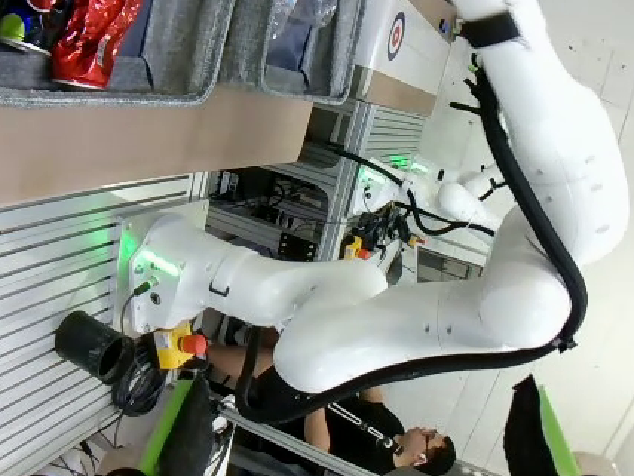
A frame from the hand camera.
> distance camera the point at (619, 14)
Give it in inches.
106.0 in
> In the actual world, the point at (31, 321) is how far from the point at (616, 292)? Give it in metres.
3.308 m
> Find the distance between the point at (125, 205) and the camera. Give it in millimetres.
808 mm
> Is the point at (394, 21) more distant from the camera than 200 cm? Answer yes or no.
no
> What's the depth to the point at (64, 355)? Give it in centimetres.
75.1 cm
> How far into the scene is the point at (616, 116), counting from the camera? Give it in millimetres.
2844 mm
